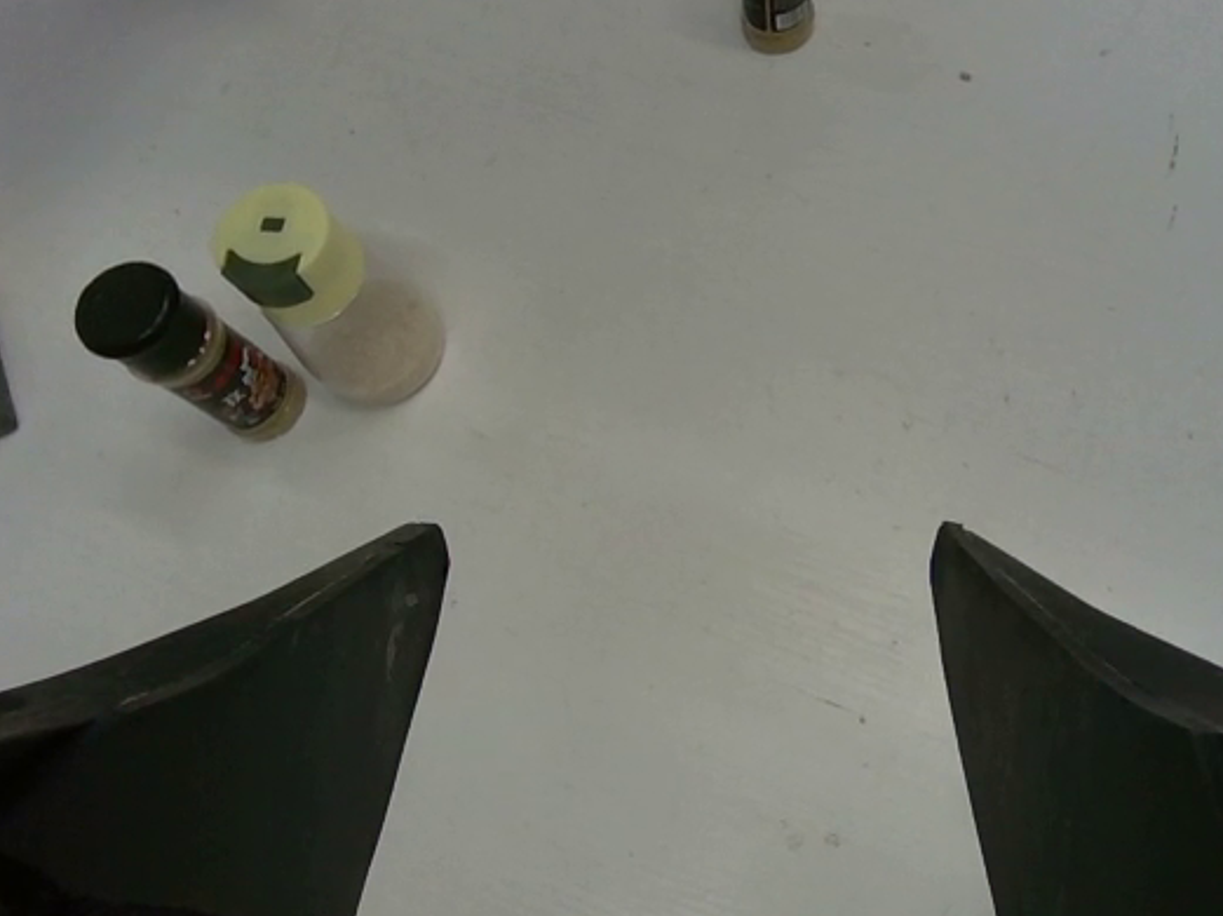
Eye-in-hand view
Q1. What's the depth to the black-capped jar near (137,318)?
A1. 346 millimeters

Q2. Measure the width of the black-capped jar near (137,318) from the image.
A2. 35 millimeters

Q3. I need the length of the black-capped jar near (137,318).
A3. 105 millimeters

